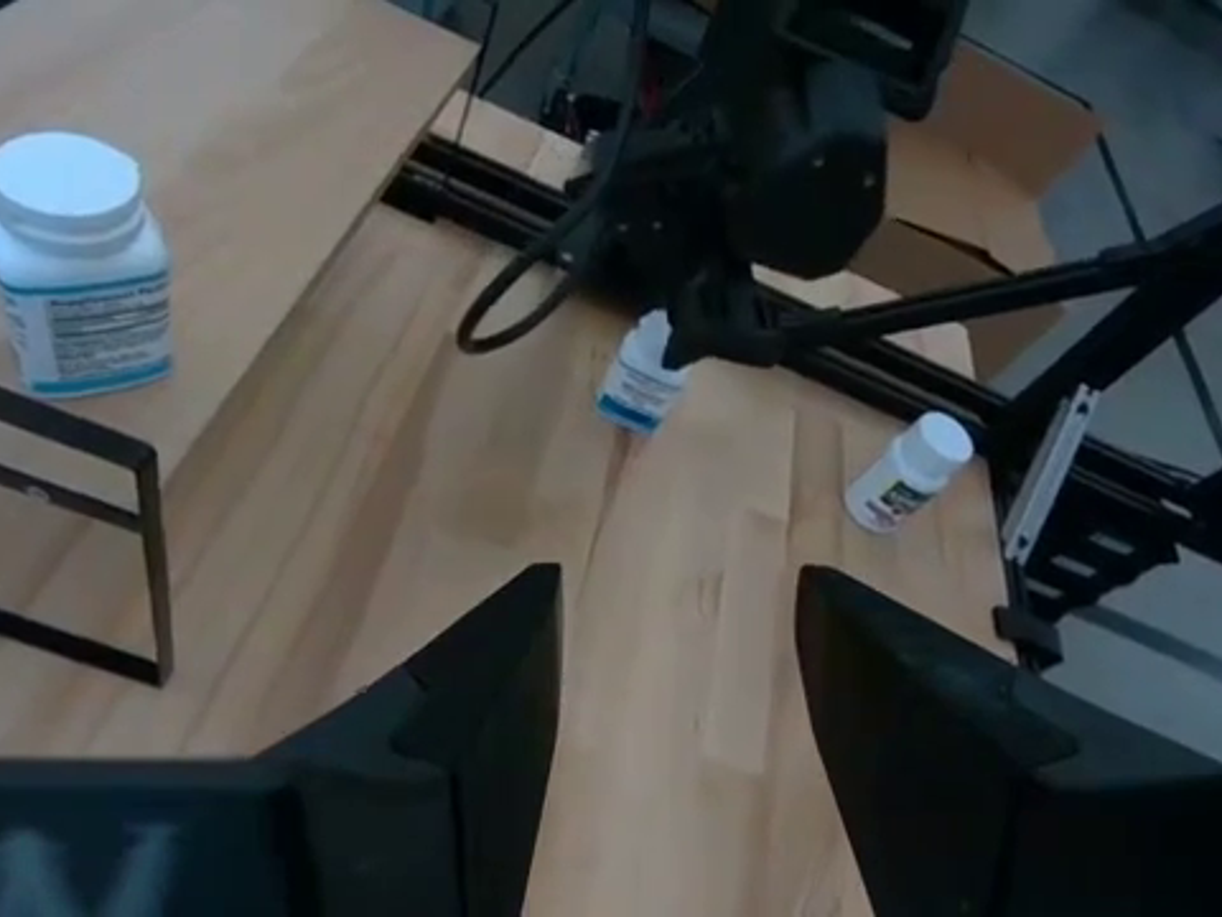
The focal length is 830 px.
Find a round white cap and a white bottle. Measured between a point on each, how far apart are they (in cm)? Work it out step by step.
Round white cap: pixel (64, 182), depth ≈ 24.6 cm
White bottle: pixel (77, 253), depth ≈ 25.1 cm
Difference across the image ≈ 2.0 cm
Depth difference = 25.1 - 24.6 = 0.5 cm
Total distance = sqrt(difference across the image^2 + depth difference^2) = sqrt(2.0^2 + 0.5^2) = 2.1 cm
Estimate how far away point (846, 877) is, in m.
0.46
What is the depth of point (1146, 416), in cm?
260.2
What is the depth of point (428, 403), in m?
0.55
